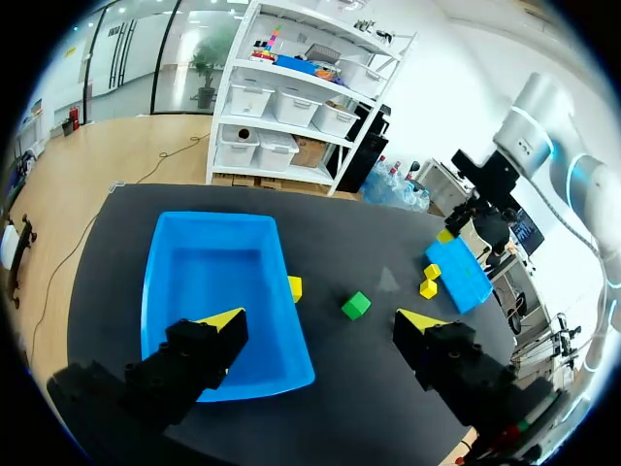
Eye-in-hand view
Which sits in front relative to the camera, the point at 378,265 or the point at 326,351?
The point at 326,351.
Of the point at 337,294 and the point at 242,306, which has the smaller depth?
The point at 242,306.
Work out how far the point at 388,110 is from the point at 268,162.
Around 50.0 in.
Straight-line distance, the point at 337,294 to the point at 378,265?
Around 5.5 in.
